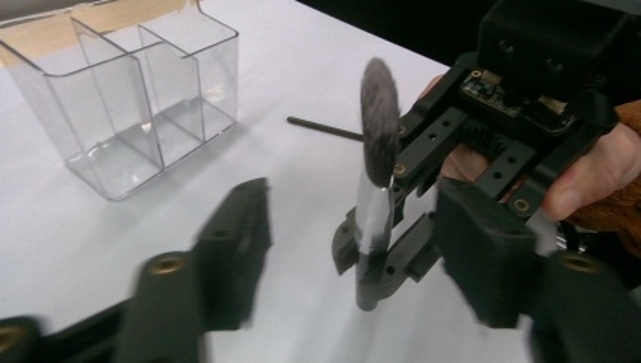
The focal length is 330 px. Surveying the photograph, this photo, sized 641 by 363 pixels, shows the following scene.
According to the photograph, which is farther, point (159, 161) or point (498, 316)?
point (159, 161)

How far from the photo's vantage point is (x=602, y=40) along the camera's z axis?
11.4cm

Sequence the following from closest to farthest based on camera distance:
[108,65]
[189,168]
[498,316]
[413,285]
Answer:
[498,316], [108,65], [413,285], [189,168]

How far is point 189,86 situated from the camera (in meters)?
0.225

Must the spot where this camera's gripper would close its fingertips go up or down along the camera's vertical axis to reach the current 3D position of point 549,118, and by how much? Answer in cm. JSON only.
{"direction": "up", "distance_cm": 3.3}

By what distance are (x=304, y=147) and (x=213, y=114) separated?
0.273 ft

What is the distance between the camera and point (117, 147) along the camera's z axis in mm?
202

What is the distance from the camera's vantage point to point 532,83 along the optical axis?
0.462 feet

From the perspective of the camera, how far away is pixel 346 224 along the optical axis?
0.125 metres

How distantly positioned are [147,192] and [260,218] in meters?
0.187

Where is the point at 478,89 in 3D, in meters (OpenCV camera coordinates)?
(0.075, -0.043, 0.154)

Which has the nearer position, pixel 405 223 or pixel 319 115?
pixel 405 223

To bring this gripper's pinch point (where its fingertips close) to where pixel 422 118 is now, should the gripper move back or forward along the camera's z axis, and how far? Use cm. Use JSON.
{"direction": "forward", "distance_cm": 4.1}

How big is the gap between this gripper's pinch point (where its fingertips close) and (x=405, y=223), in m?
0.166

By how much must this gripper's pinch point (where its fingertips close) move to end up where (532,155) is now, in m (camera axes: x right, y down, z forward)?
(0.080, -0.018, 0.025)

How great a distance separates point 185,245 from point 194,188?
0.049 m

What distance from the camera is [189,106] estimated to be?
0.236m

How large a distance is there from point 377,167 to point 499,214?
0.032 metres

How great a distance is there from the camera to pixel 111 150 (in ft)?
0.656

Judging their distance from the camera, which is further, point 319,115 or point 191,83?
point 319,115

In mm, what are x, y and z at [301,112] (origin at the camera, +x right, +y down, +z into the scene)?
(-18, -69, 331)

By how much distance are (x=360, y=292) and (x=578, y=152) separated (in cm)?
10.6

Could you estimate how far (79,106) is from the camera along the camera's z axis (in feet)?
0.551

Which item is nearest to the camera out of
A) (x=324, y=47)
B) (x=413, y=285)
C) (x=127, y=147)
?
(x=127, y=147)

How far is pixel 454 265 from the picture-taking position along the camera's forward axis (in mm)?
84

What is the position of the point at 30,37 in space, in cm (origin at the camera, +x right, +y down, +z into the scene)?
(-16.0, -8.0, 18.1)

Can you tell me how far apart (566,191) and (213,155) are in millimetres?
236
